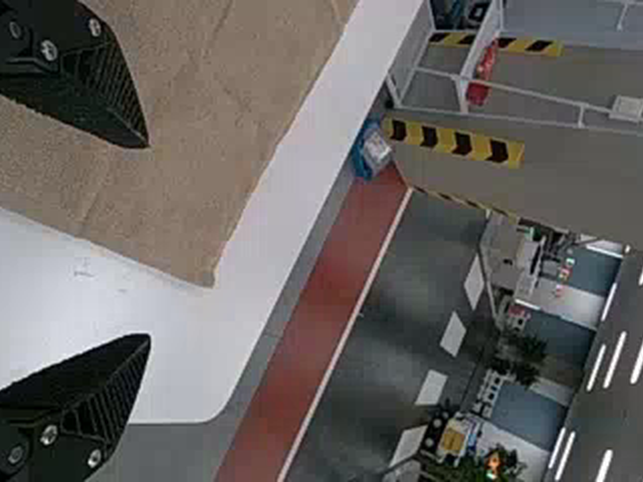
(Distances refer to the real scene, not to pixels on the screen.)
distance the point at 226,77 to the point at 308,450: 339 cm.
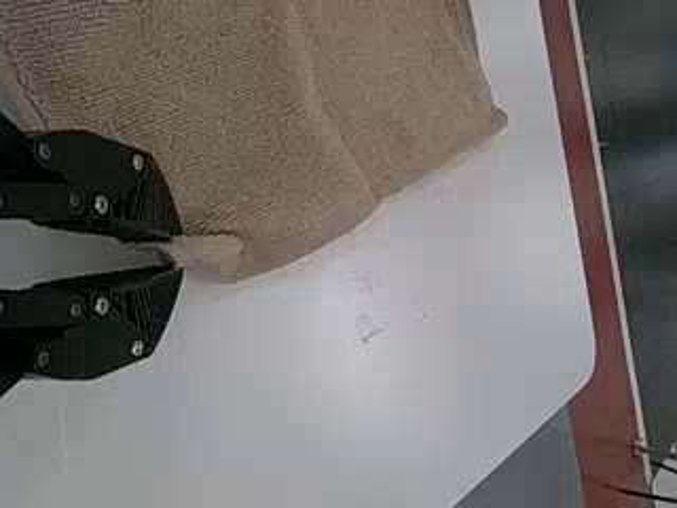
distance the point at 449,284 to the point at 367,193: 11 cm.
